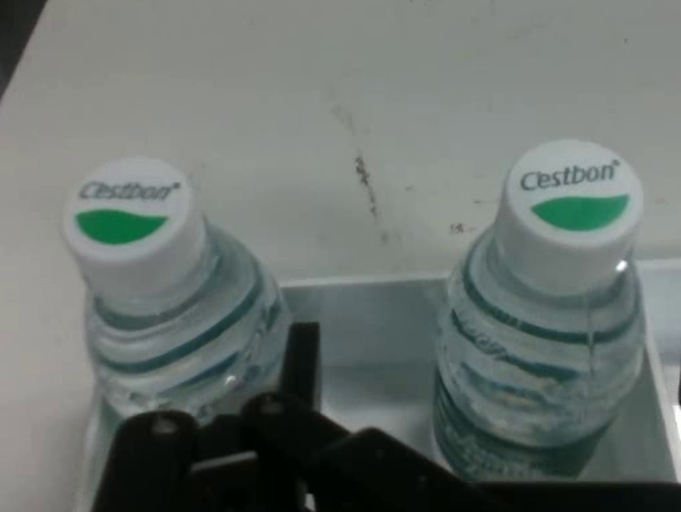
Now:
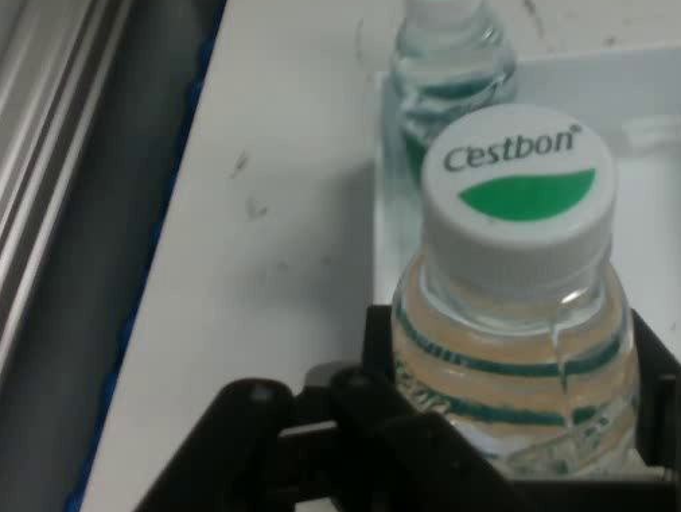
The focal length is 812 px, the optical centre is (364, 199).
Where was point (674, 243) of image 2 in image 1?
out of view
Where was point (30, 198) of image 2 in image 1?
out of view
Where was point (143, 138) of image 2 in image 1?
out of view
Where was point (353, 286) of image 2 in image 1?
out of view
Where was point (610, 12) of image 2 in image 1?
[461, 188]
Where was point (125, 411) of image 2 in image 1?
out of view
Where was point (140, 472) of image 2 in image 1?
out of view
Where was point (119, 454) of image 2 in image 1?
out of view
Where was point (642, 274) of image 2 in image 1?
out of view
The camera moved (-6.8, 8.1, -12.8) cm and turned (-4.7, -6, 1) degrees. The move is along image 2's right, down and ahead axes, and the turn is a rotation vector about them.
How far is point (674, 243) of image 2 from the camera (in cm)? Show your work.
In image 1: out of view, so can't triangulate
Depth by eye ≈ 44.2 cm
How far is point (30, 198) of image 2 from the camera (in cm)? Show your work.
In image 1: out of view, so can't triangulate
Depth by eye ≈ 56.9 cm
